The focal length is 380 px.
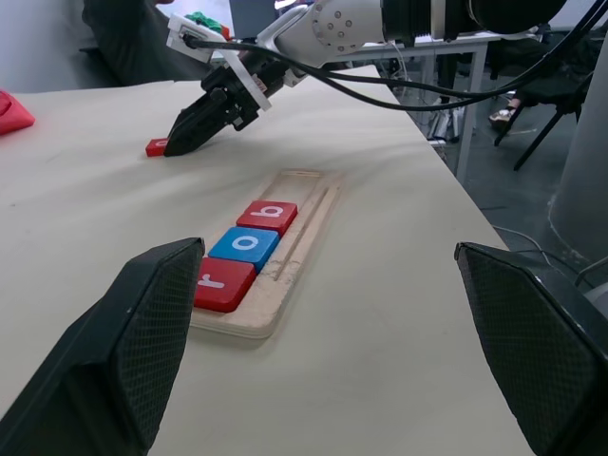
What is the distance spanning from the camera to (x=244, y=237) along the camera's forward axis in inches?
8.58

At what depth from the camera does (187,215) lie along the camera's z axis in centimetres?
27.8

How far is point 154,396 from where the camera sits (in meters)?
0.069

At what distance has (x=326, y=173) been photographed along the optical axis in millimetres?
323

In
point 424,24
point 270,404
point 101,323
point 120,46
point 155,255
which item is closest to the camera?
point 101,323

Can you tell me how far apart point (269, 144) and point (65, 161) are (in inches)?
8.88

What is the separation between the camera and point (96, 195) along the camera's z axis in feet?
1.051

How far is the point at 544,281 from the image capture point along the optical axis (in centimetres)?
7.0

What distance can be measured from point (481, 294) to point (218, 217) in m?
0.211

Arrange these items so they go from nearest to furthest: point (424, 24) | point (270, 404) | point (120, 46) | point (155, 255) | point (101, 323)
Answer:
point (101, 323), point (155, 255), point (270, 404), point (424, 24), point (120, 46)

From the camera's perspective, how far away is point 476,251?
3.68 inches

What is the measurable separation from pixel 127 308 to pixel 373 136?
36.7cm

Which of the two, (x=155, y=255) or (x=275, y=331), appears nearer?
(x=155, y=255)

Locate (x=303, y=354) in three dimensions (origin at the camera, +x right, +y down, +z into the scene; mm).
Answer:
(0, 55, 162)

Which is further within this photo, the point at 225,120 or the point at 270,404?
the point at 225,120

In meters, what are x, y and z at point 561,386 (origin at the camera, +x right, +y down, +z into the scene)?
(0.044, 0.027, 0.062)

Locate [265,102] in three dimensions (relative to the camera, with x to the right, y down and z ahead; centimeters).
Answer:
(-3.6, -12.2, 35.9)

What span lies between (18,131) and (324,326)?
598 mm

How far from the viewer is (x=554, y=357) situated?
64 millimetres

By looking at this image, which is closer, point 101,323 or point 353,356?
point 101,323

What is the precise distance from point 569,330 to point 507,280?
18 mm

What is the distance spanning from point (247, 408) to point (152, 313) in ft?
0.290

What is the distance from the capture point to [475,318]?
9.5 centimetres
